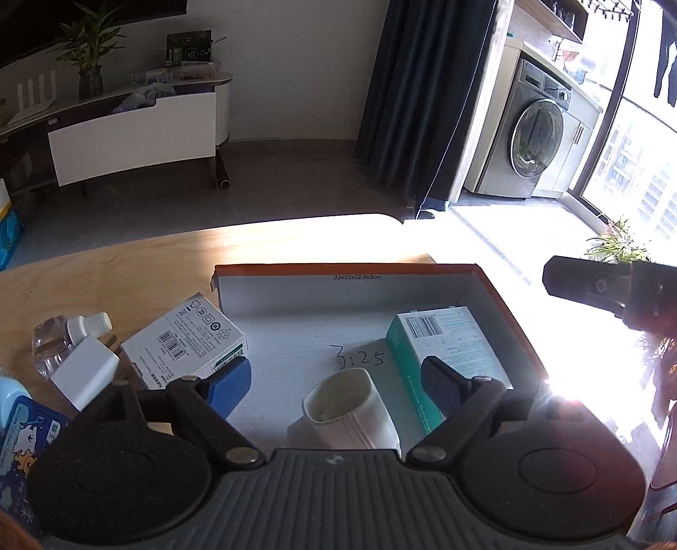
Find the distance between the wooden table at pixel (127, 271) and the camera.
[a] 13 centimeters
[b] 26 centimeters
b
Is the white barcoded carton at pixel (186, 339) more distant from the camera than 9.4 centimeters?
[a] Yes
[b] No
a
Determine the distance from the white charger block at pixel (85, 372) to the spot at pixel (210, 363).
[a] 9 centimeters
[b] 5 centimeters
a
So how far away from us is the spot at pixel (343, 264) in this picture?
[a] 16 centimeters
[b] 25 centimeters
b
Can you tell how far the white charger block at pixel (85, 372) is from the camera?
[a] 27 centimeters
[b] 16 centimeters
b
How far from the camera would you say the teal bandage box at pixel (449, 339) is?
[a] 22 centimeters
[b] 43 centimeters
a
